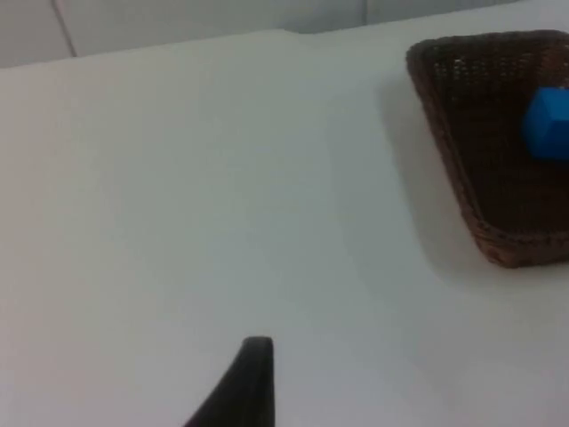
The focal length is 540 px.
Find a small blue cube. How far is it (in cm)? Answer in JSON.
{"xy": [546, 120], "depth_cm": 52.2}
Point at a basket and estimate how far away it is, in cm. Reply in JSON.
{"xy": [476, 82], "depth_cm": 61.9}
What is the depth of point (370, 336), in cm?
44.1
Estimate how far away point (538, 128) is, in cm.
53.8
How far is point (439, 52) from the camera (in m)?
0.600
